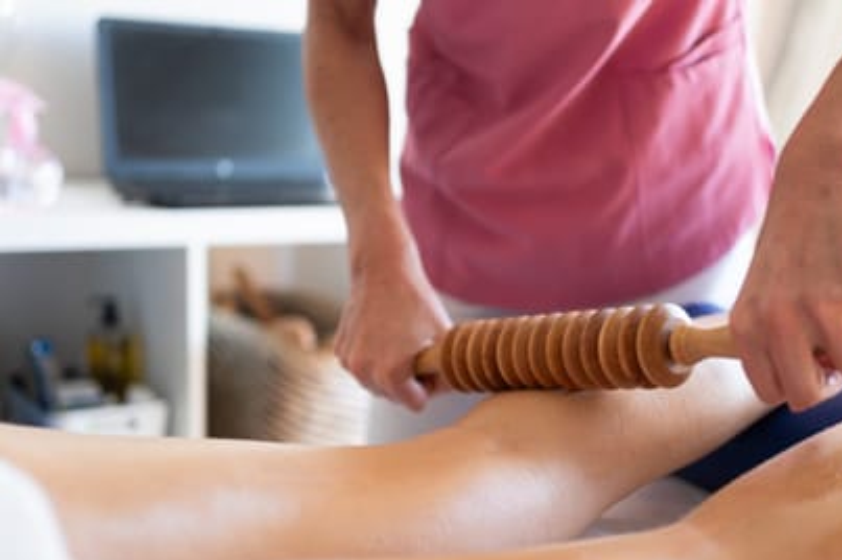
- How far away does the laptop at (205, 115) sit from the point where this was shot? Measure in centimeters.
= 261.6
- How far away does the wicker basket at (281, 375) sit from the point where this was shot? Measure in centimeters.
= 251.8
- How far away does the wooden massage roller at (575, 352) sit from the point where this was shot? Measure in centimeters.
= 144.9
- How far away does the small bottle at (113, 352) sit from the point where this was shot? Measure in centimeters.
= 259.1
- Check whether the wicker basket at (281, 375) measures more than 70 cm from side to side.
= Nope.
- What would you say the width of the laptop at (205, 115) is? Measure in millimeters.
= 371
